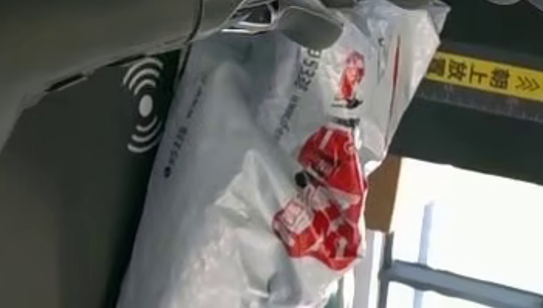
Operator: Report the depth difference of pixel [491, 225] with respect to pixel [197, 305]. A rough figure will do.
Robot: Approximately 211 cm.
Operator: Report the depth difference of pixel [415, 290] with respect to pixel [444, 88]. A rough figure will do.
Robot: Approximately 225 cm.
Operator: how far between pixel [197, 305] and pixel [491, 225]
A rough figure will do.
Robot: Approximately 229 cm.
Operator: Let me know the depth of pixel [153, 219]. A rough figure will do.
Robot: Approximately 36 cm.
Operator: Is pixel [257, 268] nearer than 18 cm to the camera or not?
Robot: No.
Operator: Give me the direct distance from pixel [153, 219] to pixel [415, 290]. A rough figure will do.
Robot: Approximately 249 cm.
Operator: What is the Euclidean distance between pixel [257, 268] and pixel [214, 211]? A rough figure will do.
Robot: Approximately 5 cm.
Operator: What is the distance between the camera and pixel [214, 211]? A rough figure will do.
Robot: Approximately 35 cm.
